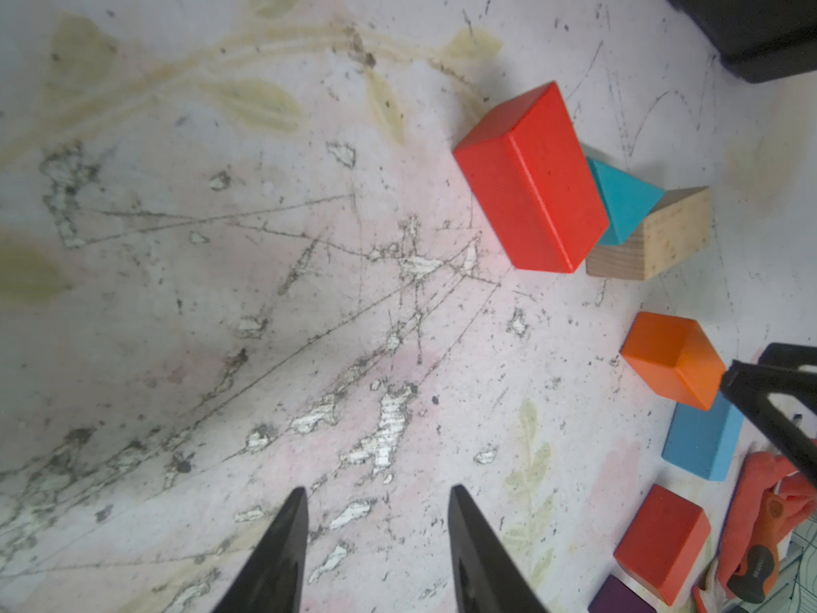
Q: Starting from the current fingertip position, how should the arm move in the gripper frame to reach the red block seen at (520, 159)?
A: 4.7 centimeters to the right, 7.6 centimeters up, 6.5 centimeters forward
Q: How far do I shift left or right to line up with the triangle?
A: 10.5 centimeters to the right
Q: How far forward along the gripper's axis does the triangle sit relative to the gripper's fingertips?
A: 9.0 centimeters
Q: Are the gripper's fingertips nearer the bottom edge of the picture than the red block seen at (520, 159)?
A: yes
